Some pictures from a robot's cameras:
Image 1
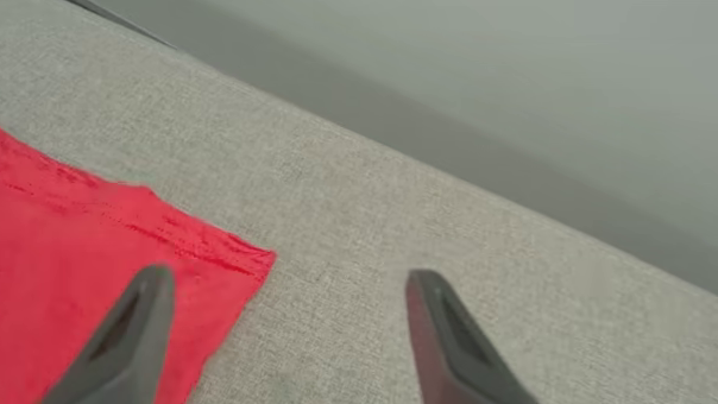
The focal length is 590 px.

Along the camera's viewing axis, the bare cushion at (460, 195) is 33 cm out.
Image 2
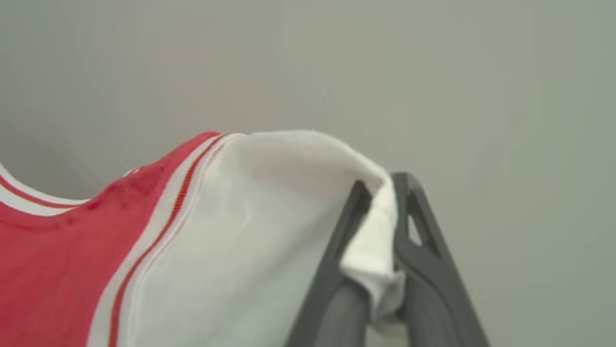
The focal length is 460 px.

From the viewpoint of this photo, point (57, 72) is 33 cm away.
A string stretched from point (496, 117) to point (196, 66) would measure 19 cm.
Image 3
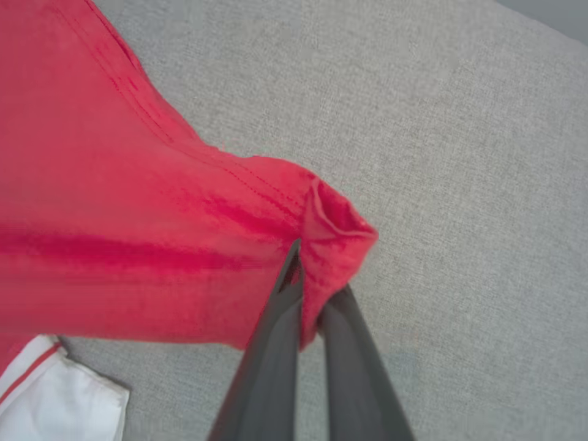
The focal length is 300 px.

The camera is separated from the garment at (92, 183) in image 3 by 17 cm.
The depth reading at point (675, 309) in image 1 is 33 cm.
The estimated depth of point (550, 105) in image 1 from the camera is 45 cm.
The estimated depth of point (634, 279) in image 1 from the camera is 33 cm.
